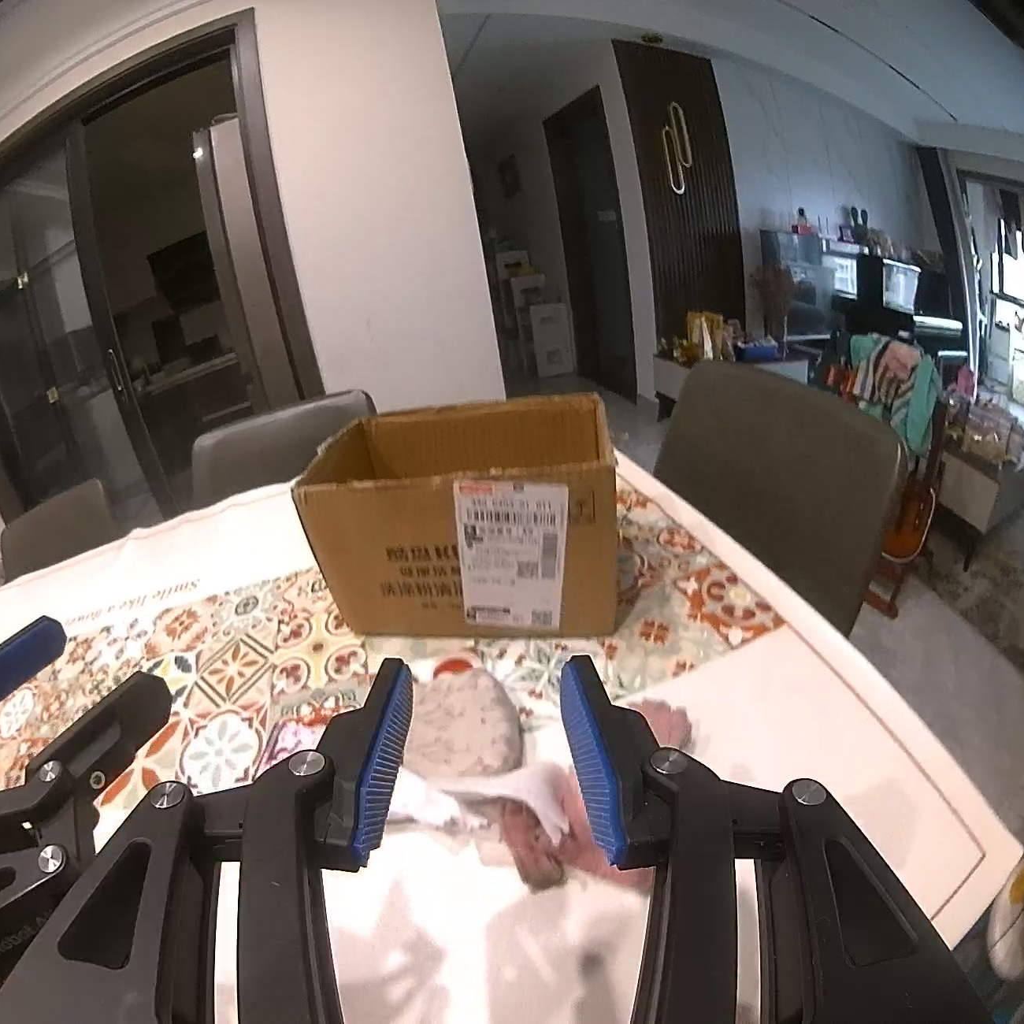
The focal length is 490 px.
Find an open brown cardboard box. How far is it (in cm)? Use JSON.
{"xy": [462, 536], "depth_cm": 33.5}
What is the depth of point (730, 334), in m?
2.170
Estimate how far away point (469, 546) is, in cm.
33.9
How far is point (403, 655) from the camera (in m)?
0.395
